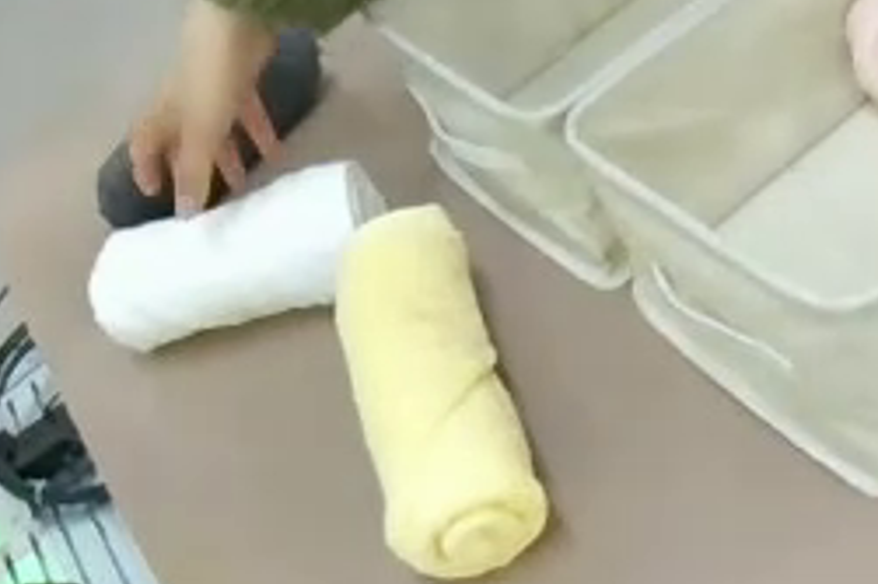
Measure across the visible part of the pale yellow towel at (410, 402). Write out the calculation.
True span ≈ 7.6 cm
Edges: (363, 417), (496, 375)
Apparent span = √((496 − 363)² + (417 − 375)²) = 139 px
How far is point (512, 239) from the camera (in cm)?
82.3
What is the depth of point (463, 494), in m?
0.628
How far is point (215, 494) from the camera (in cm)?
78.5
